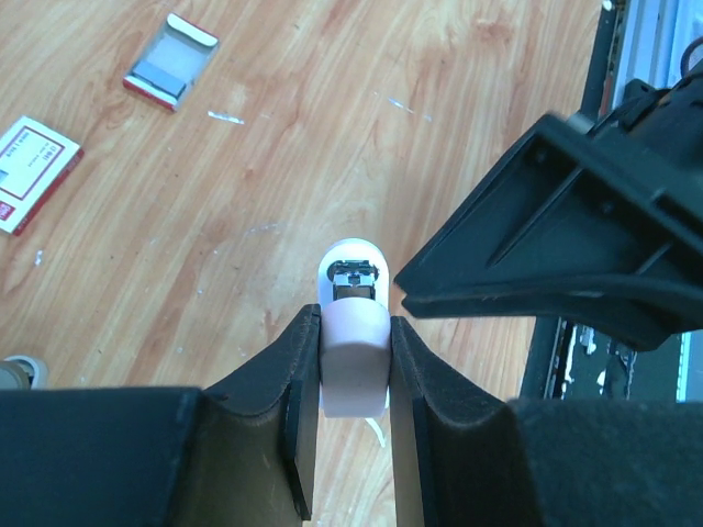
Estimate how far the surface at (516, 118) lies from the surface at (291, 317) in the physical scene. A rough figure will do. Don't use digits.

twenty-nine centimetres

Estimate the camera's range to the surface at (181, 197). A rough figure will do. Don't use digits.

thirty centimetres

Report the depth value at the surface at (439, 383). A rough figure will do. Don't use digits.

nine centimetres

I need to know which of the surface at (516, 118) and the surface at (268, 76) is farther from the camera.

the surface at (516, 118)

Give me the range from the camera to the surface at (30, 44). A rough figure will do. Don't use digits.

twenty-nine centimetres

